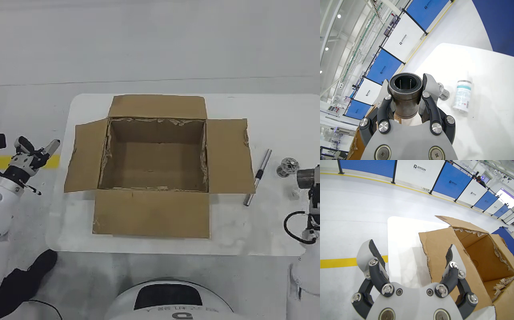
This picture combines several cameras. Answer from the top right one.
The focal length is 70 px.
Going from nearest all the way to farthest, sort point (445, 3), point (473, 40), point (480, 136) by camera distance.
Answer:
1. point (480, 136)
2. point (473, 40)
3. point (445, 3)

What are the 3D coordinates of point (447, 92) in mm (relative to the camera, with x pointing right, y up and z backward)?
(122, -54, -253)

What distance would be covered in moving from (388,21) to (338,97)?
5.20 m

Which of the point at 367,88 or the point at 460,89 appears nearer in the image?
the point at 460,89

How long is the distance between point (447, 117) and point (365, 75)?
11.594ft

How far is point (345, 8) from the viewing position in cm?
303.7

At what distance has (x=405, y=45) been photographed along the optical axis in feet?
8.97

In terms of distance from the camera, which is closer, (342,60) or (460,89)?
(460,89)

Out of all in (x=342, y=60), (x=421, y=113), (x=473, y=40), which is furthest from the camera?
(x=342, y=60)

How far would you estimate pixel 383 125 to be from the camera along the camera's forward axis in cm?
5.7

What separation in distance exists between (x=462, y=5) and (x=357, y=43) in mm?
5069

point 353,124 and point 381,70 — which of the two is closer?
point 381,70

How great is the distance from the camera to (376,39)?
4.14 meters

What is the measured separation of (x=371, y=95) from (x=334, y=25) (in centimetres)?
397.0

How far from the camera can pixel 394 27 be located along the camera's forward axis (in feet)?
8.38

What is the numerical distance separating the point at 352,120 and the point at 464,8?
6446 mm

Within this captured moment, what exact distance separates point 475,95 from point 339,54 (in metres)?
6.00

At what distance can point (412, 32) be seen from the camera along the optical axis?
101.90 inches

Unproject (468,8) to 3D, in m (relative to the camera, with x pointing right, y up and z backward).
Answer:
(1.362, 1.668, -1.540)

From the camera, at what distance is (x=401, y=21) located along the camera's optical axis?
2.36 meters

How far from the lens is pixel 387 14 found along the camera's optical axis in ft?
12.01

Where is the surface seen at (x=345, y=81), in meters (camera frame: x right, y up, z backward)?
(-4.015, -0.226, -4.228)

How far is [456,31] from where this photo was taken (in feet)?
4.92
